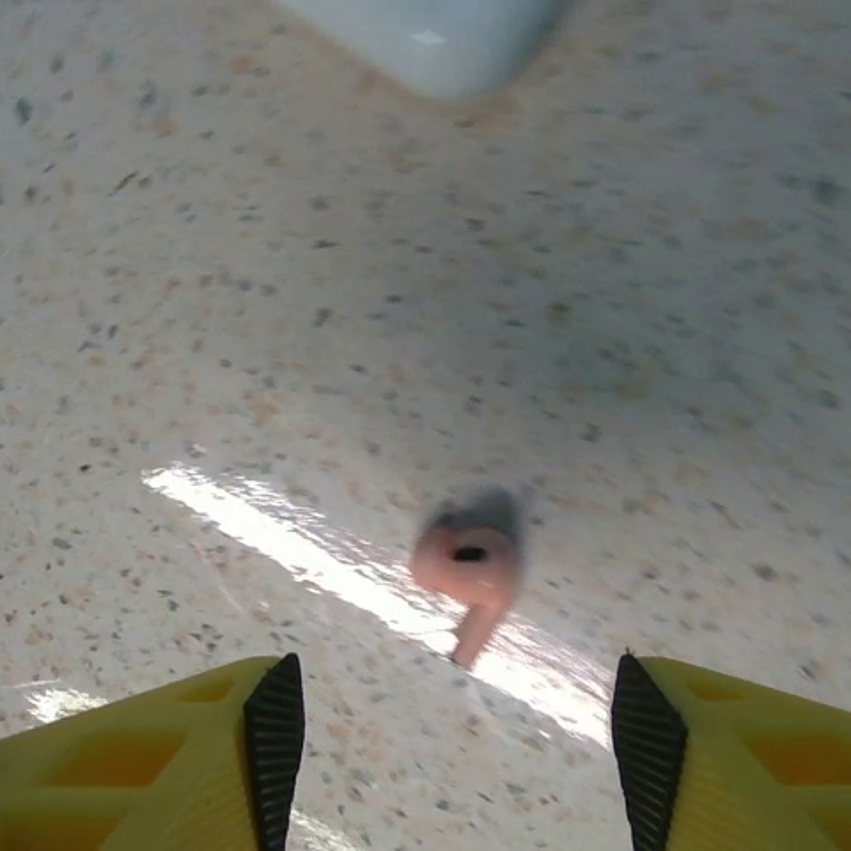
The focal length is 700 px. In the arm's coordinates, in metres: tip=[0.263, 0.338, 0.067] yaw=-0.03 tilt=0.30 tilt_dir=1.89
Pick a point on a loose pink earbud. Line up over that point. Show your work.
Loose pink earbud: pixel (470, 564)
Going straight down, the gripper lands at: (477, 573)
Offset right in the image ≈ -0.001 m
Offset up in the image ≈ 0.002 m
Image right, in the arm's axes = (cos(yaw), sin(yaw)) = (cos(-0.03), sin(-0.03)) = (1.000, -0.030)
Image up, in the arm's axes = (-sin(yaw), cos(yaw)) = (0.030, 1.000)
Move = offset right × image right + offset up × image up = -0.001 × (1.000, -0.030) + 0.002 × (0.030, 1.000) = (-0.001, 0.002) m
New position = tip + move = (0.263, 0.338) + (-0.001, 0.002) = (0.262, 0.340) m
Length of the move = √((-0.001)² + 0.002²) = 0.002 m
Lined up before the move (within 0.02 m)? 0.002 < 0.02, so yes
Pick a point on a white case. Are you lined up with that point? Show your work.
White case: pixel (424, 34)
Going straight down, the gripper lands at: (477, 573)
Offset right in the image ≈ -0.007 m
Offset up in the image ≈ 0.094 m
Image right, in the arm's axes = (cos(yaw), sin(yaw)) = (cos(-0.03), sin(-0.03)) = (1.000, -0.030)
Image up, in the arm's axes = (-sin(yaw), cos(yaw)) = (0.030, 1.000)
Move = offset right × image right + offset up × image up = -0.007 × (1.000, -0.030) + 0.094 × (0.030, 1.000) = (-0.004, 0.094) m
New position = tip + move = (0.263, 0.338) + (-0.004, 0.094) = (0.259, 0.432) m
Length of the move = √((-0.004)² + 0.094²) = 0.094 m
Lined up (within 0.02 m)? 0.094 ≥ 0.02, so no
